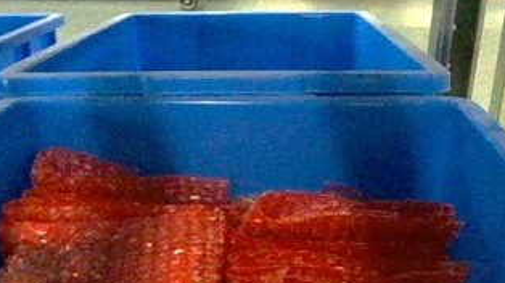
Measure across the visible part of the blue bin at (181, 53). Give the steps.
Actual span ≈ 34.7 cm
Edges: (37, 55), (421, 52)
Span in the image = √((421 - 37)² + (55 - 52)²) = 384 px
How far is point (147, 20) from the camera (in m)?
0.902
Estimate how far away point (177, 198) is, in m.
0.446
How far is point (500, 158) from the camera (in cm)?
36.8
